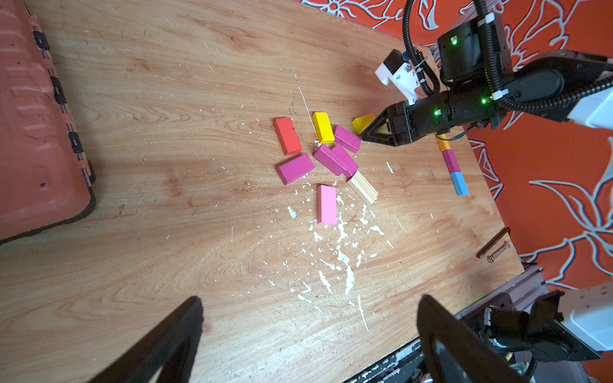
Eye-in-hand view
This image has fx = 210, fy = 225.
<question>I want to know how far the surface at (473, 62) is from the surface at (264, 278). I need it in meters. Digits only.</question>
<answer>0.393</answer>
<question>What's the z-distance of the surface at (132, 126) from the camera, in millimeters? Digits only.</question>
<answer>281</answer>
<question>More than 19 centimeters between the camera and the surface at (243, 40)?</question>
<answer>yep</answer>
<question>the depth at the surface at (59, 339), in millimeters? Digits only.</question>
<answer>200</answer>
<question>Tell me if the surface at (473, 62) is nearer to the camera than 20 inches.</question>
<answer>yep</answer>
